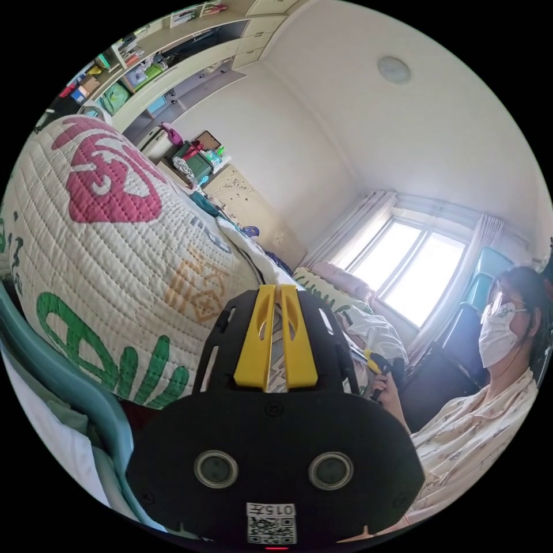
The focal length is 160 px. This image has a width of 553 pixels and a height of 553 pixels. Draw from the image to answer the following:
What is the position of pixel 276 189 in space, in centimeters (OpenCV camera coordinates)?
(-7.3, -165.5, 262.9)

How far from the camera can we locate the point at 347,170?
289.0 centimetres

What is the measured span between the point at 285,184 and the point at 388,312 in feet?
8.74

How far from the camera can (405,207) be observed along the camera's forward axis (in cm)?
237.2

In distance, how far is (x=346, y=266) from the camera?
110.85 inches

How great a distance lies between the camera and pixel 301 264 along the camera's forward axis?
327.6 cm

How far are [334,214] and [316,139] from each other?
164.7cm

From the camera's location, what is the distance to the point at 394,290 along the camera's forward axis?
2099 mm

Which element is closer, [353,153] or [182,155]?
[182,155]

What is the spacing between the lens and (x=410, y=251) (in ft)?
7.01

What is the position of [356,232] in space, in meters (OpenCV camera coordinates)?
(1.371, -0.884, 2.648)

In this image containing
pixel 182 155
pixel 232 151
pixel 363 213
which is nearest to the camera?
pixel 182 155

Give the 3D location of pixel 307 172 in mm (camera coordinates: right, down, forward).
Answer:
(517, -2077, 2650)

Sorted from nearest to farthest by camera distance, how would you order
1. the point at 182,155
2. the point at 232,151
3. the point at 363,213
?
the point at 182,155
the point at 232,151
the point at 363,213

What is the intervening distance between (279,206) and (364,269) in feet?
6.33

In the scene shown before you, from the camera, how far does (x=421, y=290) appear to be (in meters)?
1.77

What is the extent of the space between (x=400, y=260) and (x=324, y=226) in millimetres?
1747

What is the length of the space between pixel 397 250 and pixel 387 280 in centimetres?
62.8

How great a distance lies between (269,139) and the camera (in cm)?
213.3

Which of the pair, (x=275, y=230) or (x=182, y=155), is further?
(x=275, y=230)

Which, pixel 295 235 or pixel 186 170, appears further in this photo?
pixel 295 235

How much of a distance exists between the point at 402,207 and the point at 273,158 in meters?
2.61

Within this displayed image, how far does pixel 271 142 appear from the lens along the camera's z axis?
7.107 ft
